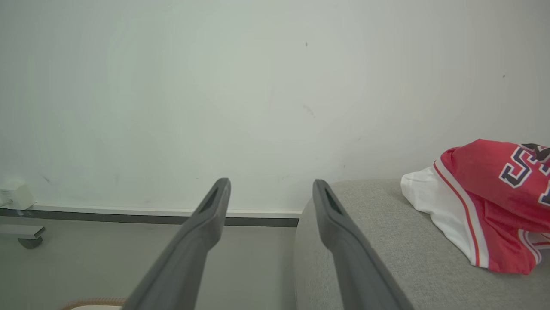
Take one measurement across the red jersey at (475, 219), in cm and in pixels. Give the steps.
True span ≈ 14.2 cm
Opposite edges: (475, 141), (475, 265)
Span in the image = 265 - 141 = 124 px
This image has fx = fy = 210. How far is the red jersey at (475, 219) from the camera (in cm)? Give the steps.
Distance = focal length · true span / span in the image = 210 · 14.2 / 124 = 24.0 cm
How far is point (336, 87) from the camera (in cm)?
55.2
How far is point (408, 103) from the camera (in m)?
0.567
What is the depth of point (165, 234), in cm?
73.7
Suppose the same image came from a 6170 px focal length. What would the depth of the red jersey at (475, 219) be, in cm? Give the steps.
Distance = focal length · true span / span in the image = 6170 · 14.2 / 124 = 706.6 cm
